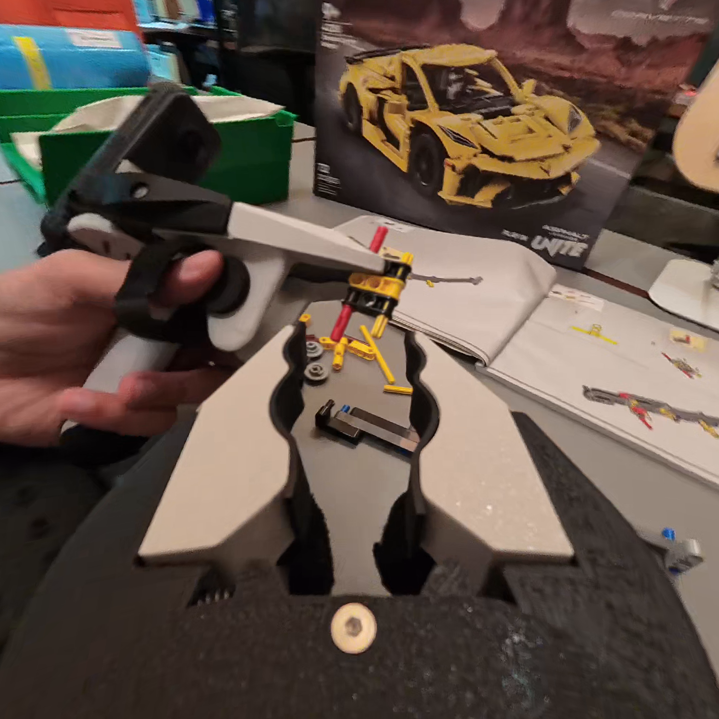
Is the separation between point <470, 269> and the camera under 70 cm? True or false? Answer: True.
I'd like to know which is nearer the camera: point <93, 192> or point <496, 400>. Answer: point <496, 400>
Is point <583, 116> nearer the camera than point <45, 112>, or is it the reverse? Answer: point <583, 116>
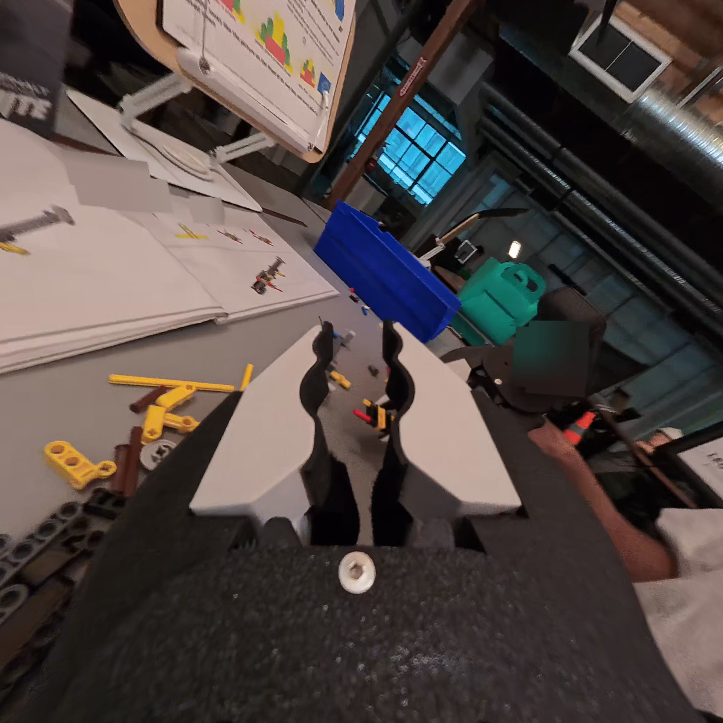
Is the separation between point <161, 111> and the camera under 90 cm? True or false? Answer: False.
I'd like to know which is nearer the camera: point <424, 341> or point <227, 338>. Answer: point <227, 338>
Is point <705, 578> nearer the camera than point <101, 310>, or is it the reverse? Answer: point <101, 310>
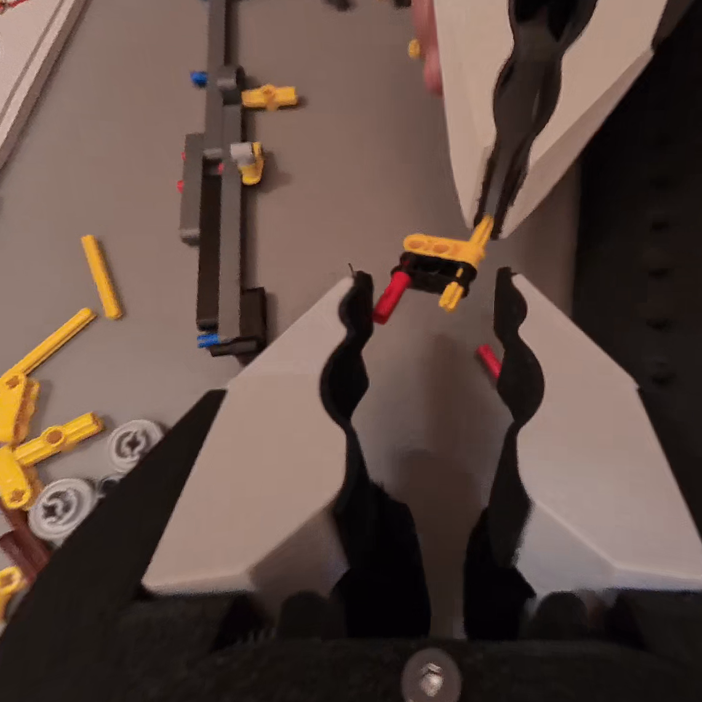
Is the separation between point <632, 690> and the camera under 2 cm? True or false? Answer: False.
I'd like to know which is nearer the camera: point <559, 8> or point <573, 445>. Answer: point <573, 445>
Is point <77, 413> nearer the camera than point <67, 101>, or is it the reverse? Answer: point <77, 413>
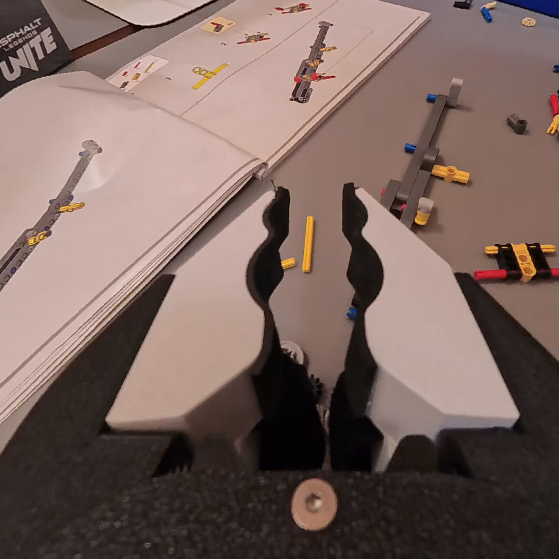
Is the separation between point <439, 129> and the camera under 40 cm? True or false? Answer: True.
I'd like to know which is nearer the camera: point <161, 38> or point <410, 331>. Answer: point <410, 331>
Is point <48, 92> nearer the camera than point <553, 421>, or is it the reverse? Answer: point <553, 421>
